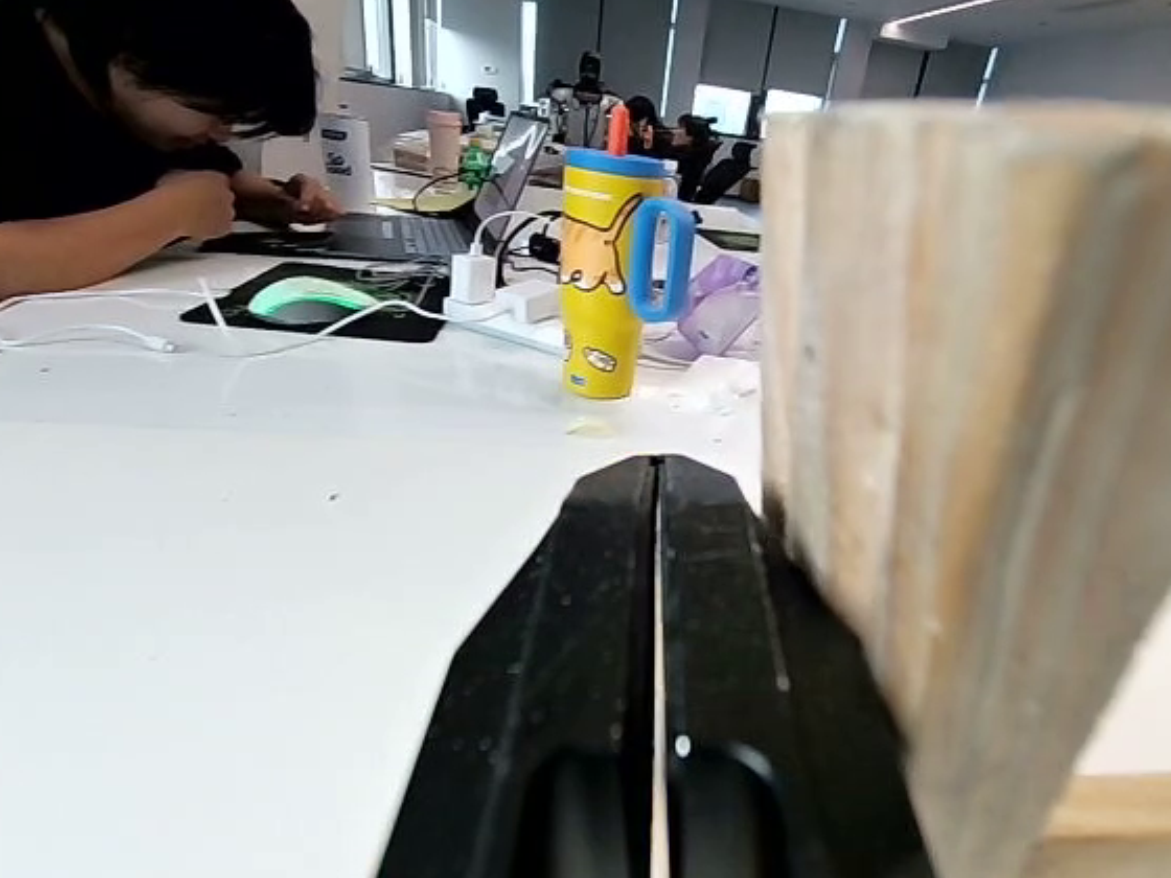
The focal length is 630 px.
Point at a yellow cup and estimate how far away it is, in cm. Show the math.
Position in the image: (611, 195)
Endpoints: (620, 397), (631, 157)
Apparent span = √((631 − 620)² + (397 − 157)²) = 240 px
Real span ≈ 20.6 cm
Depth = focal length × real span ÷ apparent span = 630 × 20.6 ÷ 240 = 54.1 cm
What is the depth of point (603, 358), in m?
0.571
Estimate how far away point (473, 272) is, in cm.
69.3
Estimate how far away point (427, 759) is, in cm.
5.3
